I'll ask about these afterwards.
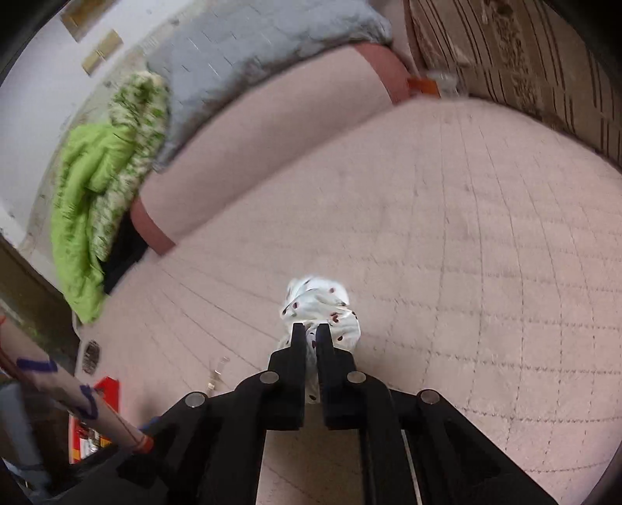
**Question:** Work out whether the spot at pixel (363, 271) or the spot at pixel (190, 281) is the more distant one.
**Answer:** The spot at pixel (190, 281).

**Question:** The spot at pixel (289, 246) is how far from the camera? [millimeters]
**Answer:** Roughly 283 millimeters.

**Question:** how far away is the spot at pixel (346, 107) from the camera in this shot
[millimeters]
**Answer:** Roughly 413 millimeters.

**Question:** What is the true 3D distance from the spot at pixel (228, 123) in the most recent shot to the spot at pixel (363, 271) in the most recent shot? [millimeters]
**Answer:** Roughly 433 millimeters.

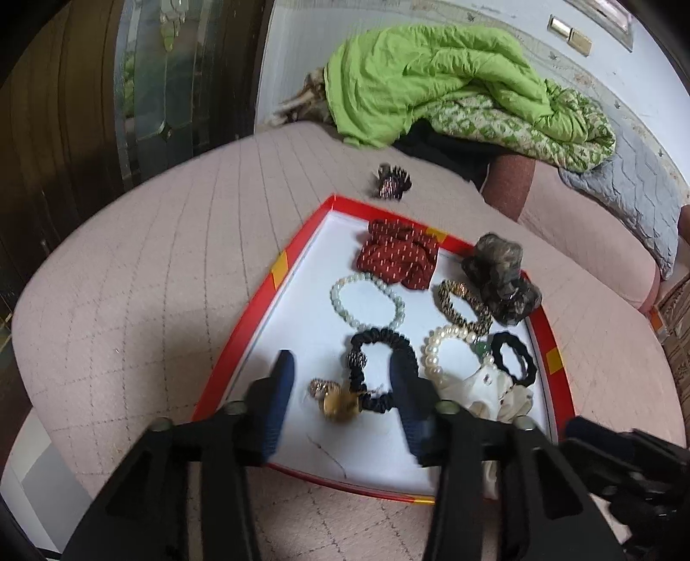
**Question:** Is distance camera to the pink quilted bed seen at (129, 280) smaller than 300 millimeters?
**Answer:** Yes.

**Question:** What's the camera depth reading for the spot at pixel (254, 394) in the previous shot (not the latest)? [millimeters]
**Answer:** Roughly 70 millimeters.

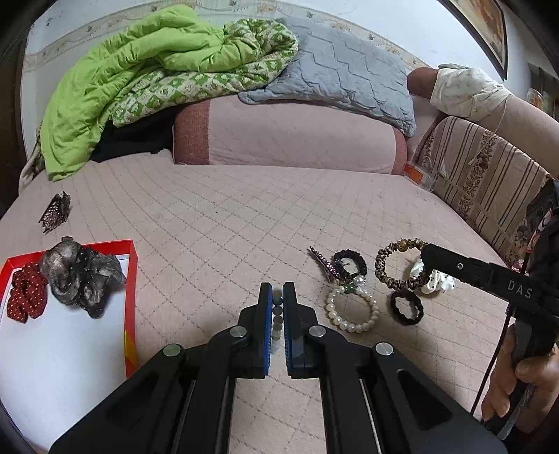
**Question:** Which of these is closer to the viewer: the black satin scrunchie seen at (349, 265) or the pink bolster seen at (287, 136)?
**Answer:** The black satin scrunchie.

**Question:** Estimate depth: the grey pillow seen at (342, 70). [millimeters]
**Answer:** Roughly 510 millimeters.

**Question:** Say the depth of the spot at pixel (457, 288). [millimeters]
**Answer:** Roughly 274 millimeters.

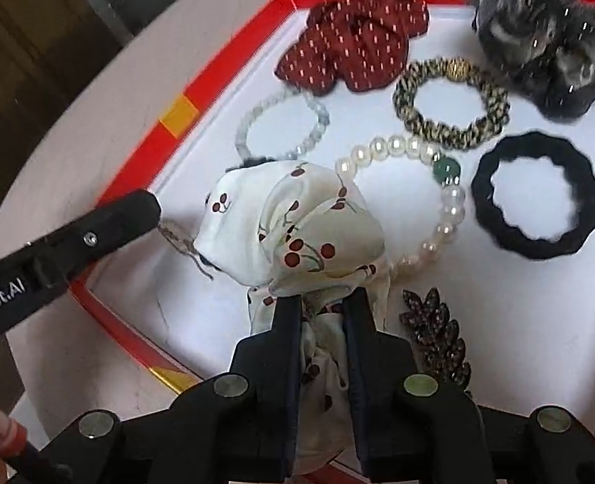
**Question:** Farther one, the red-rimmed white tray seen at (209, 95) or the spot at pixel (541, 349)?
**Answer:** The red-rimmed white tray seen at (209, 95).

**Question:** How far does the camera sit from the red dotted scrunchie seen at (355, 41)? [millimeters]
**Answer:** Roughly 209 millimeters.

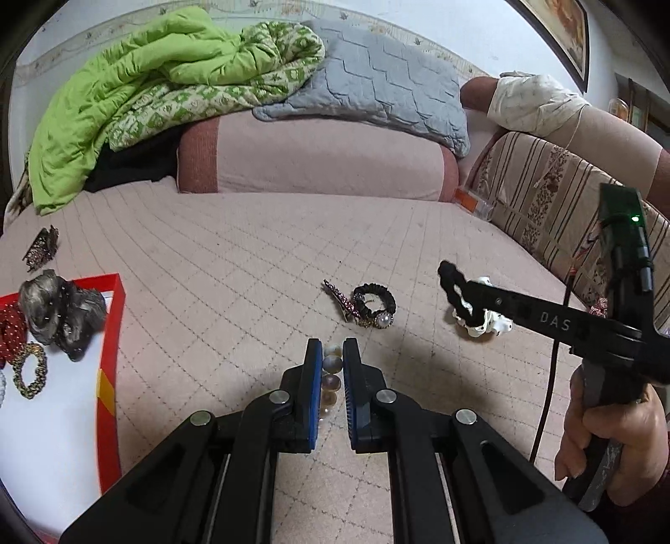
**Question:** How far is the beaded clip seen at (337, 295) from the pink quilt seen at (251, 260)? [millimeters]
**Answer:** Roughly 120 millimeters.

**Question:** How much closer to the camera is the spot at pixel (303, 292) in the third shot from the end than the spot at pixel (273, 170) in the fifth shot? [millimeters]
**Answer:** 285 millimeters.

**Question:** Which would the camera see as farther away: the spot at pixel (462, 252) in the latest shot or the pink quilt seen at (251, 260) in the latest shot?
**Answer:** The spot at pixel (462, 252) in the latest shot.

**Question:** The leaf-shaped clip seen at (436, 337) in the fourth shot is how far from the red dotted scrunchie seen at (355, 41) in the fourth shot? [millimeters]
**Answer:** Roughly 154 millimeters.

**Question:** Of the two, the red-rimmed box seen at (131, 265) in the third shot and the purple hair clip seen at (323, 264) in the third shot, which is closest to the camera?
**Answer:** The red-rimmed box.

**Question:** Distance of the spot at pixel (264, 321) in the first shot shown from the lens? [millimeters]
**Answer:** Roughly 231 millimeters.

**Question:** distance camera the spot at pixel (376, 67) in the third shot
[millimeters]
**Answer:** Roughly 544 millimeters.

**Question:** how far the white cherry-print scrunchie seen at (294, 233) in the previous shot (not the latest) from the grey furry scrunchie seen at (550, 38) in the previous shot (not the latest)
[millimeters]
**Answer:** Roughly 138 millimeters.

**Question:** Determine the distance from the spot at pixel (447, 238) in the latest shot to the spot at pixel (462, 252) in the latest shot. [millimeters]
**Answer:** Roughly 50 millimeters.

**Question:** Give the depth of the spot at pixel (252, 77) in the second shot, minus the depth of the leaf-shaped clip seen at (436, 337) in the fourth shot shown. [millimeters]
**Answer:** 565 millimeters.

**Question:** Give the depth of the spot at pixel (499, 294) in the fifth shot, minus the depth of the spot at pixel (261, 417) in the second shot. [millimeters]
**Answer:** 82 millimeters.

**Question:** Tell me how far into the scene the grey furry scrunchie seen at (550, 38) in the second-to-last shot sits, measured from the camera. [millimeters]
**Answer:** Roughly 146 millimeters.

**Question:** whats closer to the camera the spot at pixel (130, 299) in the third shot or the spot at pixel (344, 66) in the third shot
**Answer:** The spot at pixel (130, 299) in the third shot.

